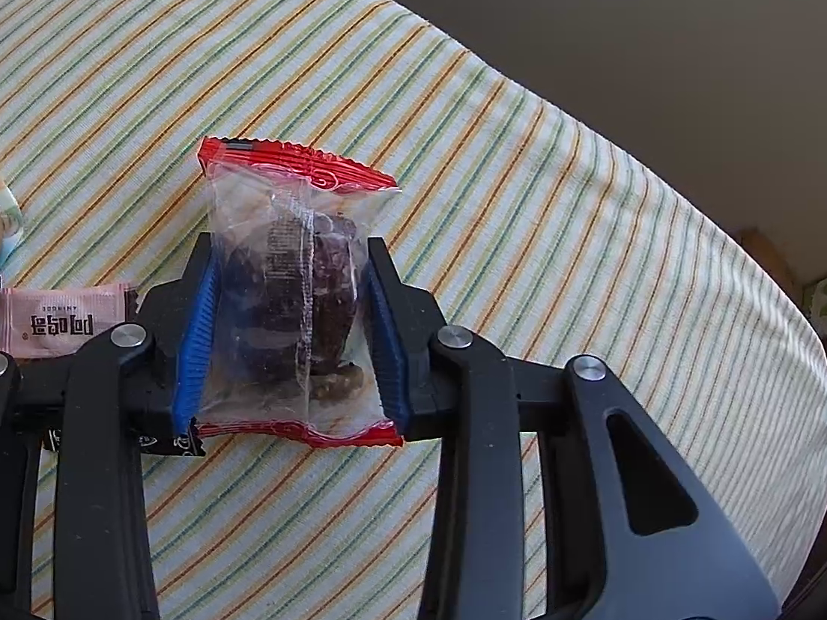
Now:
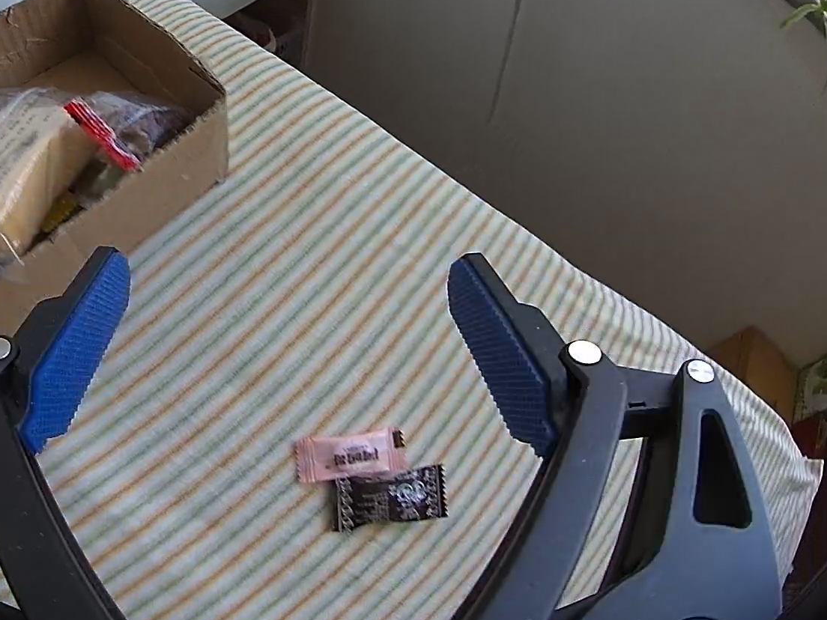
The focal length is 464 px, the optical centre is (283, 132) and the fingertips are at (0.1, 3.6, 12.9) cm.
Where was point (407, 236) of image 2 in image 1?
[198, 4]
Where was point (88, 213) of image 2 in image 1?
out of view
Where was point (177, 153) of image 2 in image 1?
out of view
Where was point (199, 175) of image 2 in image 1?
out of view
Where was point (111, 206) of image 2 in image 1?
out of view
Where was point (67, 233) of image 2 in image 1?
out of view
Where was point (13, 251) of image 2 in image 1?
out of view
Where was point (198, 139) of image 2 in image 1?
out of view
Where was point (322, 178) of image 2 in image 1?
out of view
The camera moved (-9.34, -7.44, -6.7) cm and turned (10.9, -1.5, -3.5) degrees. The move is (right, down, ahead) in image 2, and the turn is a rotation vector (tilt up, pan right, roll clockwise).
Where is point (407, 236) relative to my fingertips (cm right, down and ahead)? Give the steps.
Match in image 1: (198, 4)
Lens distortion: small
With the camera's turn undone = (198, 4) rotated by (-10.9, 1.5, 3.5) degrees = (218, 91)
Shift in x = 218 - 407 = -189 px
Pixels from centre = 218 - 283 = -65 px
Depth = (focal length · move right - pixels from centre · move ahead) / shift = (464 · (-9.34) - (-65) · (-6.7)) / (-189) = (-4333.76 - 435.5) / (-189) = -4769.26 / (-189) = 25.2 cm
Right of the camera ≈ 7.0 cm
Down from the camera ≈ 5.9 cm
Offset = (right, down, depth) - fingertips = (7.0, 5.9, 25.2) - (0.1, 3.6, 12.9) = (6.9, 2.3, 12.3) cm
Between the fingers? no
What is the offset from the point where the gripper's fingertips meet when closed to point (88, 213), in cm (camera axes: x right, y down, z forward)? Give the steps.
Match in image 1: out of view, so can't triangulate
Depth by eye ≈ 17.4 cm
Right of the camera ≈ -7.9 cm
Down from the camera ≈ 3.3 cm
Offset = (right, down, depth) - fingertips = (-7.9, 3.3, 17.4) - (0.1, 3.6, 12.9) = (-8.0, -0.3, 4.5) cm
Between the fingers? no
